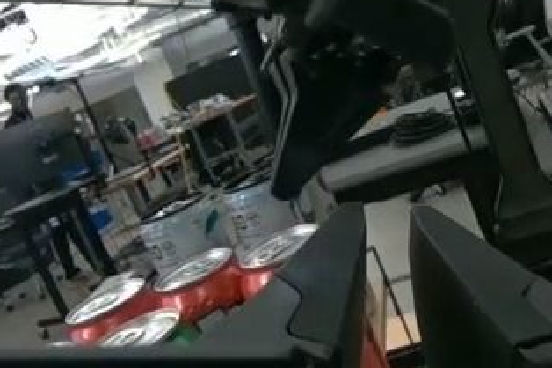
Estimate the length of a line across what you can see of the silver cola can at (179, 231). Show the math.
Physical size ≈ 5.9 cm
Endpoints: (146, 250), (220, 210)
Size in pixels = √((220 − 146)² + (250 − 210)²) = 84 px
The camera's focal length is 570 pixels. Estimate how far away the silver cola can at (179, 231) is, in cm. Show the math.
Distance = focal length × physical size / size in pixels = 570 × 5.9 / 84 = 40.0 cm
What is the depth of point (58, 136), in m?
3.748
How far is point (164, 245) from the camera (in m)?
0.401
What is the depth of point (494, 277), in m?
0.074
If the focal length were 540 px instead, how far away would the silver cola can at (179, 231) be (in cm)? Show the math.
Distance = focal length × physical size / size in pixels = 540 × 5.9 / 84 = 37.9 cm
